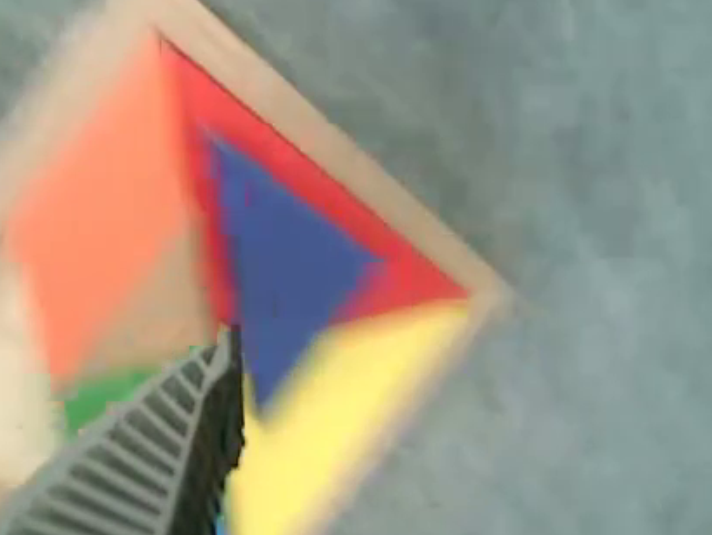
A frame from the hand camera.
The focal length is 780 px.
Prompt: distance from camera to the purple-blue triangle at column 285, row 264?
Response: approximately 186 mm

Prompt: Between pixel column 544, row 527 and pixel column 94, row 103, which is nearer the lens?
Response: pixel column 94, row 103

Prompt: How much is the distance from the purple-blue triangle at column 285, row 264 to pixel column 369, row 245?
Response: approximately 22 mm

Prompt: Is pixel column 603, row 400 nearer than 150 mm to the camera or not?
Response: no

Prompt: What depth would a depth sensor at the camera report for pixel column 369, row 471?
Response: approximately 220 mm

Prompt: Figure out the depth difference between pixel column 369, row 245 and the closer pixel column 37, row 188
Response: approximately 35 mm

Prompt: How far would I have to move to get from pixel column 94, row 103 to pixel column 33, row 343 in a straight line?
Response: approximately 53 mm

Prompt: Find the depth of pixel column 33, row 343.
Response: approximately 168 mm

